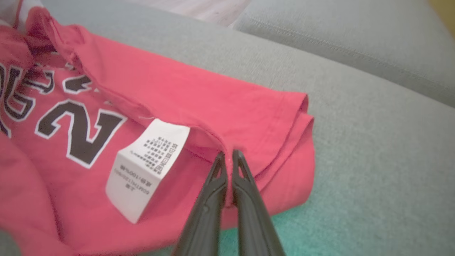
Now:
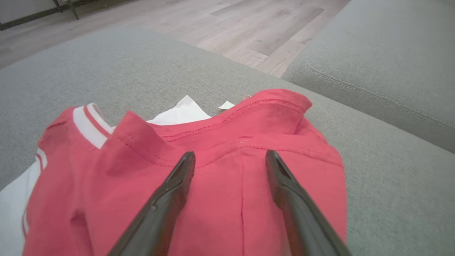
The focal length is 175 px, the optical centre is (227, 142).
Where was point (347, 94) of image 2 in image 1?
[284, 39]
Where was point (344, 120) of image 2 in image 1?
[266, 47]
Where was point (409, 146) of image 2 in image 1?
[324, 63]
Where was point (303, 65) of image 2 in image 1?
[244, 17]
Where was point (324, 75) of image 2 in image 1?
[263, 23]
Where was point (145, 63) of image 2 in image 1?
[72, 13]
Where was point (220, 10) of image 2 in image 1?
out of view
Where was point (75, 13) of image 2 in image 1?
out of view
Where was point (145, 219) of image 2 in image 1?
on the gripper
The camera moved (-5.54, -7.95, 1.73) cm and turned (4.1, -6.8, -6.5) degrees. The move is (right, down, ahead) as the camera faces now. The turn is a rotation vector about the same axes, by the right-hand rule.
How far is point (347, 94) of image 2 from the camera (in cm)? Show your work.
In image 1: (284, 39)
Lens distortion: small
Without the rotation = (284, 39) rotated by (-4.1, 6.8, 6.5) degrees = (316, 59)
Disparity in y = 59 - 94 = -35 px
Pixels from centre = 59 - 142 = -83 px
Depth = (focal length * move down - pixels from centre * move ahead) / disparity = (175 * (-7.95) - (-83) * 1.73) / (-35) = (-1391.25 - (-143.59)) / (-35) = -1247.66 / (-35) = 35.6 cm
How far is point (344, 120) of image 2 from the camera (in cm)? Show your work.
In image 1: (266, 47)
Lens distortion: small
Without the rotation = (266, 47) rotated by (-4.1, 6.8, 6.5) degrees = (297, 66)
Disparity in y = 66 - 120 = -54 px
Pixels from centre = 66 - 142 = -76 px
Depth = (focal length * move down - pixels from centre * move ahead) / disparity = (175 * (-7.95) - (-76) * 1.73) / (-54) = (-1391.25 - (-131.48)) / (-54) = -1259.77 / (-54) = 23.3 cm
